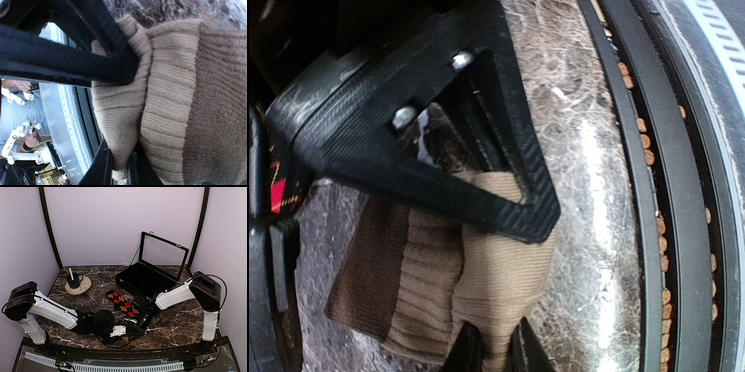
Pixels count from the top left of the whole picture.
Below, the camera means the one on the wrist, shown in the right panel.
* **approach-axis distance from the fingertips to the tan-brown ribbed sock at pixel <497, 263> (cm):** 0.6
